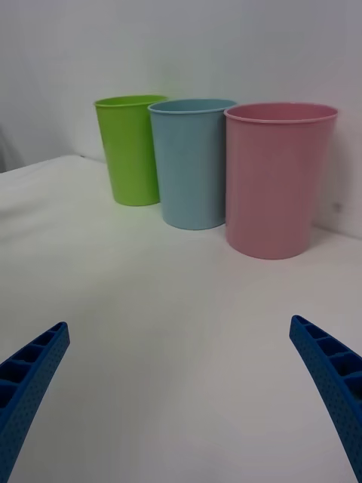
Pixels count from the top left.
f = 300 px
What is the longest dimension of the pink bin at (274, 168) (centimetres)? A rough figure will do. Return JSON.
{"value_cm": 26}
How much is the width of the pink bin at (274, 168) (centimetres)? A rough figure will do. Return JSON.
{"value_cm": 14}
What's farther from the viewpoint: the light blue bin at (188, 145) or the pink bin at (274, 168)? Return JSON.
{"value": "light blue bin"}
